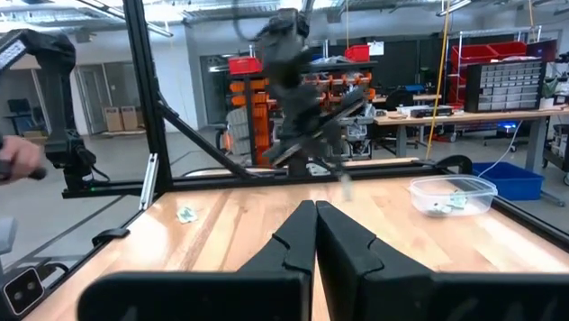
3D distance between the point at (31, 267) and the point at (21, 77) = 6.0 meters
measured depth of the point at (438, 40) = 4.3 meters
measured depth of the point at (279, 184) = 0.8 meters
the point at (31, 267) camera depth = 0.4 meters
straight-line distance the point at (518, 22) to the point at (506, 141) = 2.1 meters
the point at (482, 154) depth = 3.4 meters
